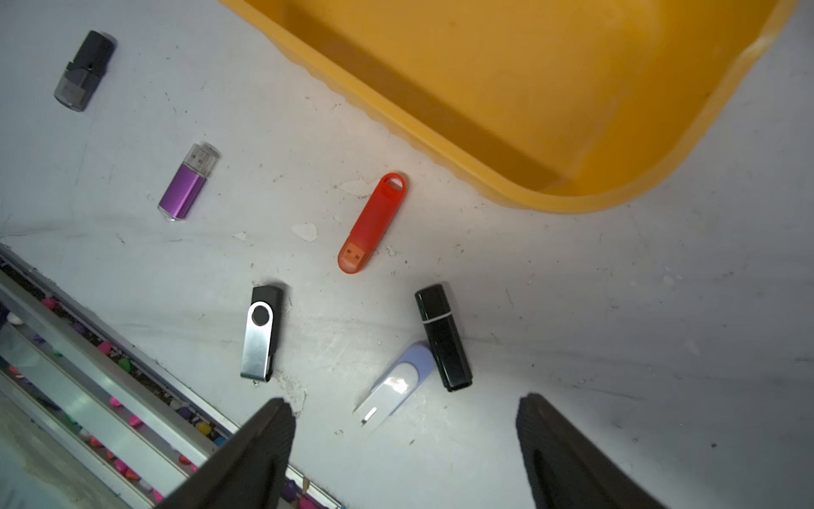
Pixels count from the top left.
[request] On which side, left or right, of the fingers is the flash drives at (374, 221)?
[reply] In the photo, the flash drives at (374, 221) is found to the left of the gripper.
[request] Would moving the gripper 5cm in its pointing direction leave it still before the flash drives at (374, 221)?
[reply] Yes.
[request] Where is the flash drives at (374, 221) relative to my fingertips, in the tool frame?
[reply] The TCP reaches the flash drives at (374, 221) after a tool-frame translation of 1.8cm left, 2.5cm up and 10.0cm forward.
